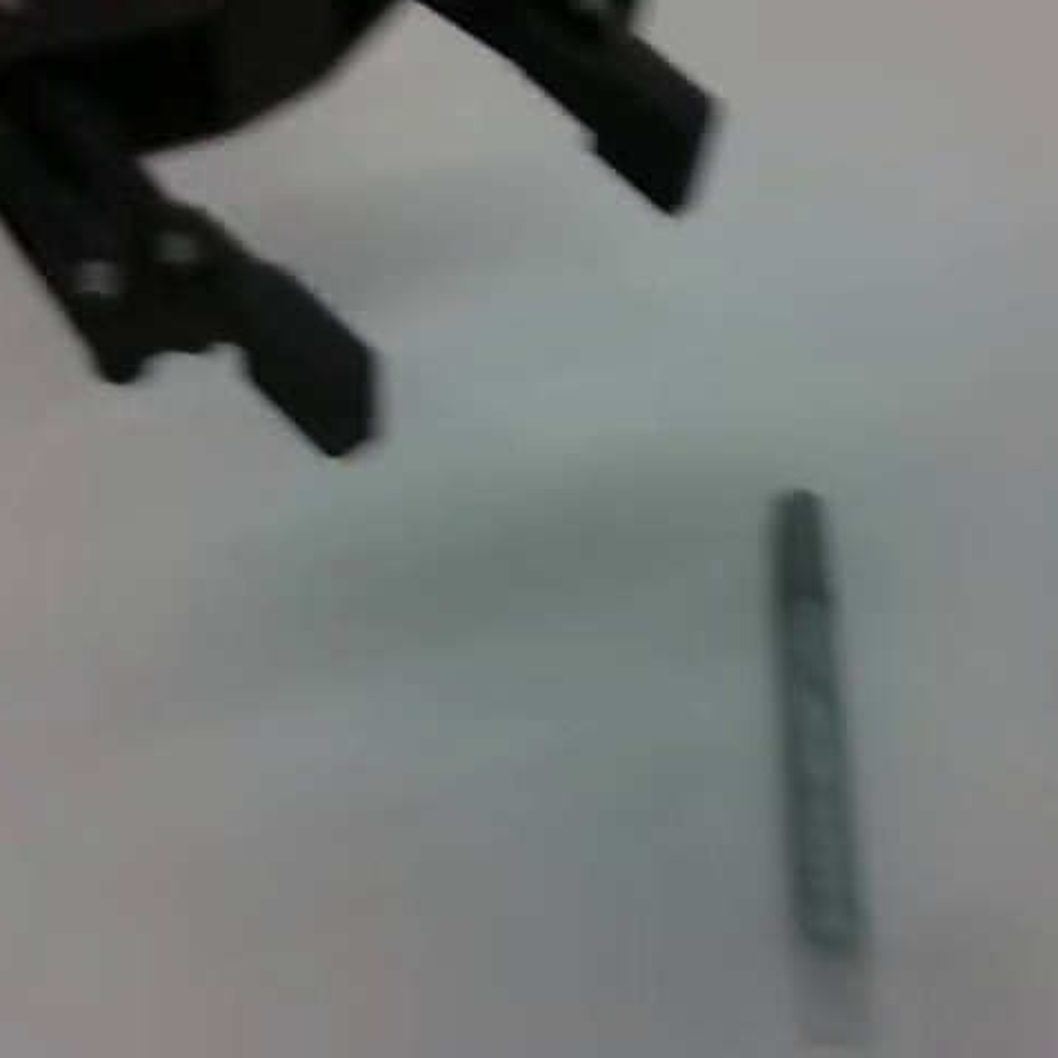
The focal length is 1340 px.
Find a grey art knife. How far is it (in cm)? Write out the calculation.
Position in the image: (816, 750)
Endpoints: (786, 770), (848, 765)
Span in the image = √((848 - 786)² + (770 - 765)²) = 62 px
Physical span ≈ 1.4 cm
Distance from the camera = focal length · physical span / span in the image = 1340 · 1.4 / 62 = 30.3 cm
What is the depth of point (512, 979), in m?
0.27
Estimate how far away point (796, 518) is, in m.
0.34
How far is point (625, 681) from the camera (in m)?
0.31
